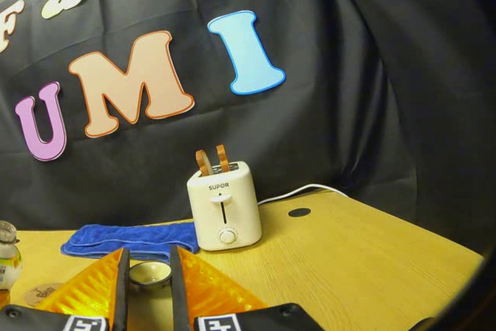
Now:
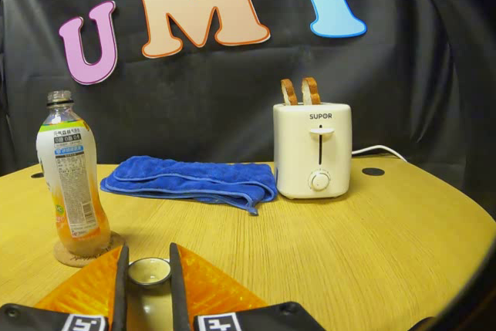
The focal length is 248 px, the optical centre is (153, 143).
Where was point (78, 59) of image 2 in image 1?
[34, 137]
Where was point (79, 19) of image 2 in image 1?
[31, 99]
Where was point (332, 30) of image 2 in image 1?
[251, 86]
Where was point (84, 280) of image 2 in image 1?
on the gripper
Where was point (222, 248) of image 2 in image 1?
hidden
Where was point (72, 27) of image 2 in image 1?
[26, 106]
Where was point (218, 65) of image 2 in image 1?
[152, 137]
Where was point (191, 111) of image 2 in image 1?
[133, 179]
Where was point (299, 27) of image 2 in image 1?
[220, 89]
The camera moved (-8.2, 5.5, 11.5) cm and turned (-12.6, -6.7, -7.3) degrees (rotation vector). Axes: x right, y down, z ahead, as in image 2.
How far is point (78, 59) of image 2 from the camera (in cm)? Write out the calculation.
In image 1: (34, 137)
Lens distortion: too large to triangulate
Depth ≈ 80.4 cm
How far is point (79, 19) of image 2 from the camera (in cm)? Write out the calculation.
In image 1: (31, 99)
Lens distortion: too large to triangulate
Depth ≈ 78.7 cm
